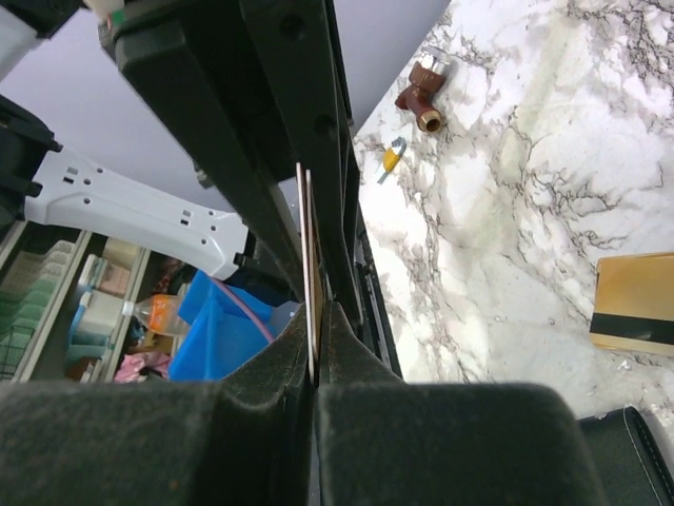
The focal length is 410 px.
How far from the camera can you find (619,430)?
211 mm

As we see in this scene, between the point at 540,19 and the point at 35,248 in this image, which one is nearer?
the point at 540,19

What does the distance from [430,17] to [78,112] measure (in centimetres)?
53.9

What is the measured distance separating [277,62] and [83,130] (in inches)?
25.90

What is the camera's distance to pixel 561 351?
0.875 feet

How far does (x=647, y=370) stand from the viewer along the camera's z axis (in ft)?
0.733

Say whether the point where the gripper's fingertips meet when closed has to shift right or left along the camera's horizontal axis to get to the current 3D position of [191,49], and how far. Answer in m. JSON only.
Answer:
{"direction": "left", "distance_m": 0.036}

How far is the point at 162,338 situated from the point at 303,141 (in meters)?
2.287

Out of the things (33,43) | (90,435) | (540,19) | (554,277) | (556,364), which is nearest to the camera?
(90,435)

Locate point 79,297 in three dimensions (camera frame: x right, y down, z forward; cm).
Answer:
(-136.8, 22.4, 215.1)

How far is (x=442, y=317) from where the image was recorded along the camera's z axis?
14.51 inches

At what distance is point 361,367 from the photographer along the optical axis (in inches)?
3.34

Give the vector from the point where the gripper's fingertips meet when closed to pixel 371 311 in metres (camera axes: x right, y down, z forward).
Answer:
(0.041, 0.044, 0.318)

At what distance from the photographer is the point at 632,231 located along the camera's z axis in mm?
252

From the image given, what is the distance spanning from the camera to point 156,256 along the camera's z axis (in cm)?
256.6

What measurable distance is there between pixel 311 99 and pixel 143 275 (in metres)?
2.567

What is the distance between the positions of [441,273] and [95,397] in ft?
1.224

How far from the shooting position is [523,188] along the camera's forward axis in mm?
335

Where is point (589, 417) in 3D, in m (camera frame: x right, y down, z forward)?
(0.140, 0.091, 0.229)

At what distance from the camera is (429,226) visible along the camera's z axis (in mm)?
425

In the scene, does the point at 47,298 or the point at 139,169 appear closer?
the point at 139,169

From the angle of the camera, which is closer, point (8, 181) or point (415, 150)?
point (8, 181)

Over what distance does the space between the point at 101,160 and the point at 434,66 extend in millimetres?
550

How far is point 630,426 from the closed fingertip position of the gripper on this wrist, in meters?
0.178

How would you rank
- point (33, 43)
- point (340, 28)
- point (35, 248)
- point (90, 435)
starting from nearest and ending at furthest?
point (90, 435) → point (33, 43) → point (340, 28) → point (35, 248)

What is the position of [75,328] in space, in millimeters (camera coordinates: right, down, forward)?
(-1321, 365, 2044)

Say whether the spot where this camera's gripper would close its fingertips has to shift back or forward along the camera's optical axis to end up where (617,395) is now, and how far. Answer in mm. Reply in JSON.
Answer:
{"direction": "forward", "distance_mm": 82}
